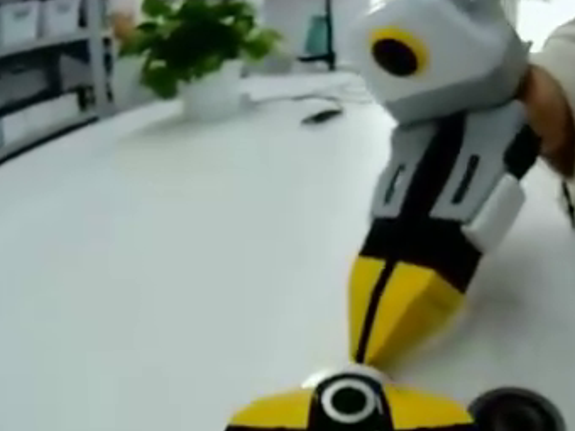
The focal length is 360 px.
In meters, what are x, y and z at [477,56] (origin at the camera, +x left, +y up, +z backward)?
(-0.075, 0.066, -0.121)

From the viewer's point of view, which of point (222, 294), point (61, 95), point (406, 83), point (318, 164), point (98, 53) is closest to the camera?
point (406, 83)

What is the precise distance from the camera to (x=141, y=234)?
11.71 inches

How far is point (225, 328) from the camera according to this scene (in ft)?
0.608

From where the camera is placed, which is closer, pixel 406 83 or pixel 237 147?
pixel 406 83

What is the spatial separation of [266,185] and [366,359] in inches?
9.99

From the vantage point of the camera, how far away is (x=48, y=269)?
0.845 feet

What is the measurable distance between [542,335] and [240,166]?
365mm

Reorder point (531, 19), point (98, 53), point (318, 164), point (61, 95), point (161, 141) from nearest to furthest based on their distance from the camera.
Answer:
point (318, 164) < point (161, 141) < point (98, 53) < point (61, 95) < point (531, 19)

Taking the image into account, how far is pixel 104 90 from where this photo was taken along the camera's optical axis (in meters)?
2.038

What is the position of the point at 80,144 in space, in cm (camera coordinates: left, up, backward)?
(51.3, 17.2, -76.5)

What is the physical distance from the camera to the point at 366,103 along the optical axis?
0.787m

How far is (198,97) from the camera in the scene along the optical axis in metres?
0.748

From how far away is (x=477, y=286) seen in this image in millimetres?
191

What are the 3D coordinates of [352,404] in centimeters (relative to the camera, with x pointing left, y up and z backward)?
(-2.2, -7.0, -11.8)

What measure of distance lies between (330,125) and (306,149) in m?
0.143

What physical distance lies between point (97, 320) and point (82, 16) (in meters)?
2.521

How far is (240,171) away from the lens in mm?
418

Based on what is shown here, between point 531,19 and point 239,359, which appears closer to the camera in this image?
point 239,359

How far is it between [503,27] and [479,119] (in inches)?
1.79

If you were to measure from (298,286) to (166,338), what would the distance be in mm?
84

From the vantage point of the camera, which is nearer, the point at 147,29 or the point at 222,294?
the point at 222,294

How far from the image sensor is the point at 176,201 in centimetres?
35.4
